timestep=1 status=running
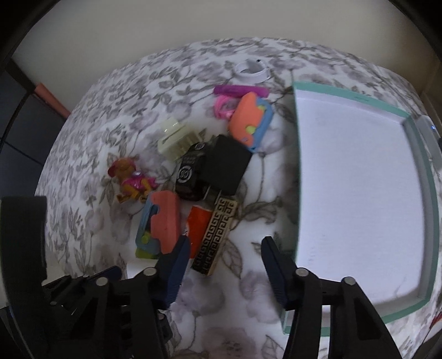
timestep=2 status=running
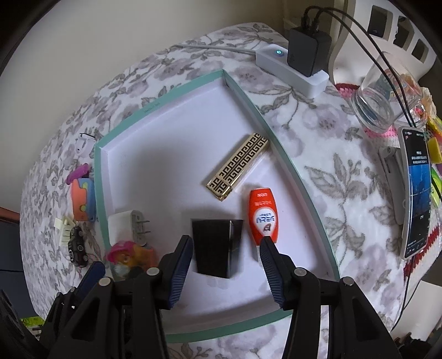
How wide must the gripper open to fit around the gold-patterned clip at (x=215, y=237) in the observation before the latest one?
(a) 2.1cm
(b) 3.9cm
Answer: a
